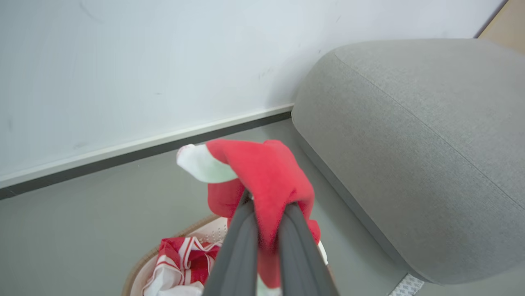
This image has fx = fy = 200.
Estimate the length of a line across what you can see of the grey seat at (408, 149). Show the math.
Real span: about 53.9 cm
Opposite edges: (408, 40), (408, 269)
Span in pixels = 269 - 40 = 229 px
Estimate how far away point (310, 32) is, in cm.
56.1
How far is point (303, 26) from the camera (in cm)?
53.5
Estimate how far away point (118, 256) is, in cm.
42.9
